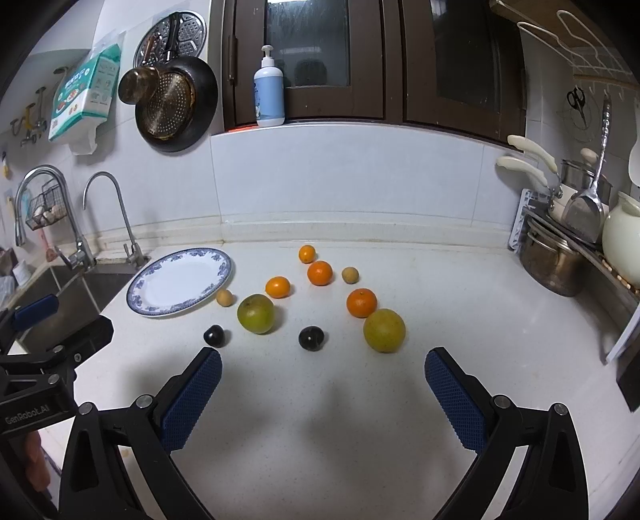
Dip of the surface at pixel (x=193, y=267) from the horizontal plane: 4°
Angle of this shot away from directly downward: 60°
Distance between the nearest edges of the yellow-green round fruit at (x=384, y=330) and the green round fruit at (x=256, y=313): 11.0 centimetres
